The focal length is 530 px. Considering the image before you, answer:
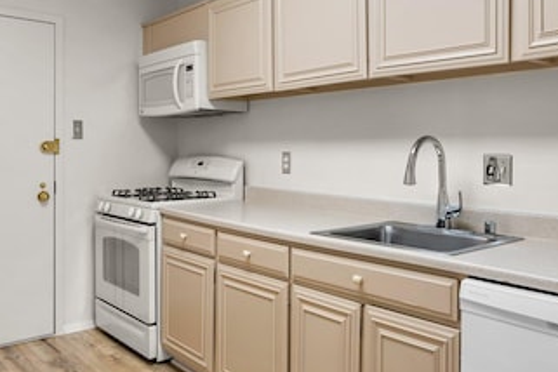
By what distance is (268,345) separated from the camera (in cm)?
231

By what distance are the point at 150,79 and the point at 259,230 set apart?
1.80 meters

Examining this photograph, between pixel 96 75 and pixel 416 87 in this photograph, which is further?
pixel 96 75

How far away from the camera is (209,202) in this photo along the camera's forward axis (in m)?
3.22

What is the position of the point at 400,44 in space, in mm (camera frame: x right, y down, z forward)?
(487, -571, 2098)

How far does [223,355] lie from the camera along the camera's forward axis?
2.57 metres

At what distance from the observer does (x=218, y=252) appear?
2586 millimetres

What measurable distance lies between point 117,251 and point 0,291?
2.40ft

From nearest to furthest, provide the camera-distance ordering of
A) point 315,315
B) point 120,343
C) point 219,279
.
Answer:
point 315,315, point 219,279, point 120,343

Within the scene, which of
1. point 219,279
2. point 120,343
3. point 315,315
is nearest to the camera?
point 315,315

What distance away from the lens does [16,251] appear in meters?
3.35

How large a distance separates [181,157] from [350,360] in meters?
2.41

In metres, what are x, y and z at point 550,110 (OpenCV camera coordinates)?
(1.02, -0.29, 1.98)

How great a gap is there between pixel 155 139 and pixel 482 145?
8.17ft

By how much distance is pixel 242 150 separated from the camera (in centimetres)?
344

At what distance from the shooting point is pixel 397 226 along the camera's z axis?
7.83 ft

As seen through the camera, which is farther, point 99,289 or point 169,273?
point 99,289

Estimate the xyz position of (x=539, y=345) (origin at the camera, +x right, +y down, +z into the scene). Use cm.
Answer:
(68, 41, 143)

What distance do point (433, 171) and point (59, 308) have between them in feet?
8.40

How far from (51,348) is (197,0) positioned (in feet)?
8.26

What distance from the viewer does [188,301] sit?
9.20ft

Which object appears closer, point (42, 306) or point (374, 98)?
point (374, 98)

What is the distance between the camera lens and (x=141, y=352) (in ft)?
10.3
